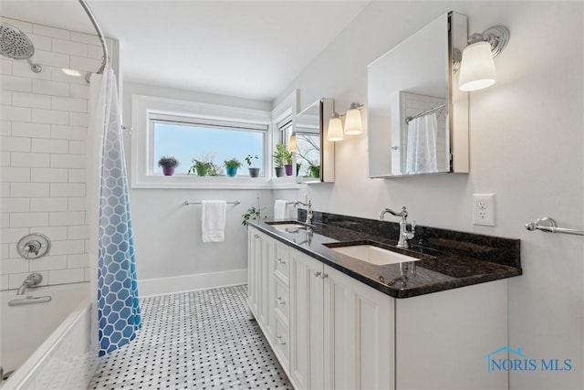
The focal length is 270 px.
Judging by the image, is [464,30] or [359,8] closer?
[464,30]

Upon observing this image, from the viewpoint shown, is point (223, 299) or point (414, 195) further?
point (223, 299)

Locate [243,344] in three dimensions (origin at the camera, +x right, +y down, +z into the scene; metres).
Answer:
(-0.35, 1.09, 1.98)

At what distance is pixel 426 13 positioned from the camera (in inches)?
52.2

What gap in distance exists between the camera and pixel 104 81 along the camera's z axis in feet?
6.00

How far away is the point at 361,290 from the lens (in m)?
0.91

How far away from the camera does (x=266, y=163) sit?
360 centimetres

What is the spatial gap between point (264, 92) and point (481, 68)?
2.56 metres

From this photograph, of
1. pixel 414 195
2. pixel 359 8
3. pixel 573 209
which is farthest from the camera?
pixel 359 8

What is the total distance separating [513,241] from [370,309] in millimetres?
567

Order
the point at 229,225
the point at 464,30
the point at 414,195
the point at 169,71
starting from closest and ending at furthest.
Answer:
the point at 464,30, the point at 414,195, the point at 169,71, the point at 229,225

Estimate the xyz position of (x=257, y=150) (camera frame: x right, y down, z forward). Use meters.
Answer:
(-0.45, -0.59, 3.62)

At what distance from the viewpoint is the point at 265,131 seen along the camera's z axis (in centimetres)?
360

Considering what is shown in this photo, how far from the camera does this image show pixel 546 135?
884 millimetres

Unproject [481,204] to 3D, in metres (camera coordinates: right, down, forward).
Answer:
(0.74, 0.04, 1.07)

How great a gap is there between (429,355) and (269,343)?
1.28 meters

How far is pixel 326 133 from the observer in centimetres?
218

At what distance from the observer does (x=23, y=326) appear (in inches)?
67.4

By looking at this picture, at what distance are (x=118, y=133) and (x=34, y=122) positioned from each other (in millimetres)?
661

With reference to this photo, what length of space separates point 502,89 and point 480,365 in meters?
0.98

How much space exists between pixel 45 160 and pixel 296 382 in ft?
7.36

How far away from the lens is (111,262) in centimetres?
179

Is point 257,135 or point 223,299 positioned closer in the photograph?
point 223,299
